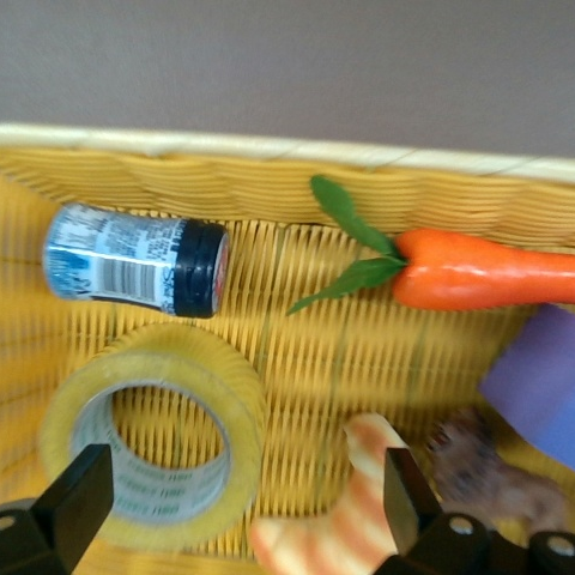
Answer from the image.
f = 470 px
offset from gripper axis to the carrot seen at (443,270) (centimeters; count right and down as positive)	+8.8, -6.2
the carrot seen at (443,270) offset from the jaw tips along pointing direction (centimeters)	6.3
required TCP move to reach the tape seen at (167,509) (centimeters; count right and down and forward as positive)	-5.2, +7.0, +8.0
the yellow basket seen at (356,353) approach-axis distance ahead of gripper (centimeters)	10.4
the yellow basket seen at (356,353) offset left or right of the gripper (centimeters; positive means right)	+5.4
